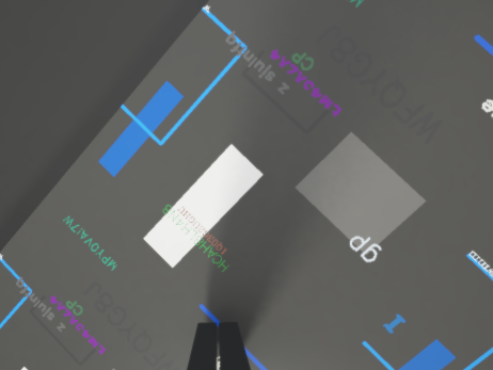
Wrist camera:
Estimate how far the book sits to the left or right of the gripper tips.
20mm to the right.

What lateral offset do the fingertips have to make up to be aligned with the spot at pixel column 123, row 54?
27mm to the left.

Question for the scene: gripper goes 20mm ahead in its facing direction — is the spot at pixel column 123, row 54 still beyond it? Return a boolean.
True

